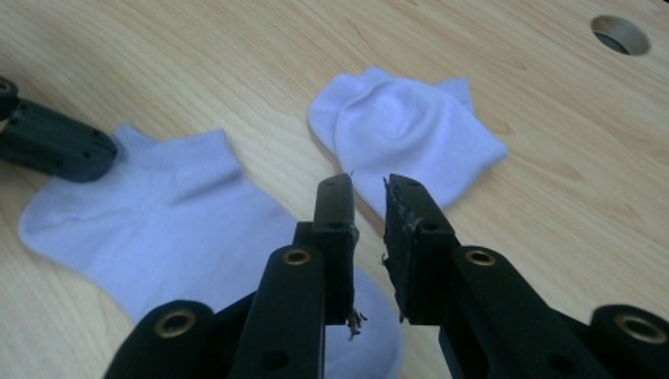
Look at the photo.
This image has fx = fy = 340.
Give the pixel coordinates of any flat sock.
x=166, y=229
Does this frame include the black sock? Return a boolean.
False
